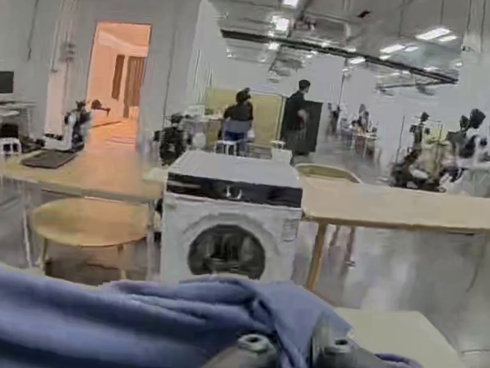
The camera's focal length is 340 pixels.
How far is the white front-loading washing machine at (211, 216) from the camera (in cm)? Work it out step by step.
True size ≈ 58.6 cm
Opposite edges: (162, 215), (300, 219)
Apparent size = sqrt((300 - 162)^2 + (219 - 215)^2) = 138 px
Depth = focal length * true size / apparent size = 340 * 58.6 / 138 = 144.4 cm
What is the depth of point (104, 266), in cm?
196.5
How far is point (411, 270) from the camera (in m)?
2.85
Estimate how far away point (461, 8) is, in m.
6.33
